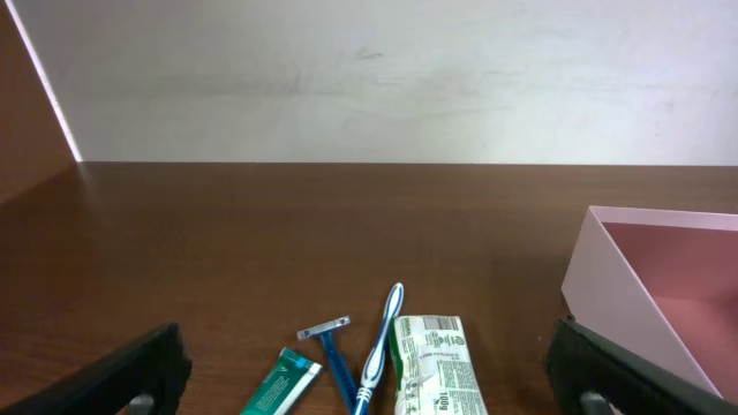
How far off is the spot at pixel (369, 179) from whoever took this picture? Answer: About 57.9cm from the camera.
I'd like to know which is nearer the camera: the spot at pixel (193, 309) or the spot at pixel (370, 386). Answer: The spot at pixel (370, 386) is closer to the camera.
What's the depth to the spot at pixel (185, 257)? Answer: About 41.1cm from the camera.
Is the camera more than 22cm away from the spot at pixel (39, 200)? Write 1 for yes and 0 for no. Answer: 1
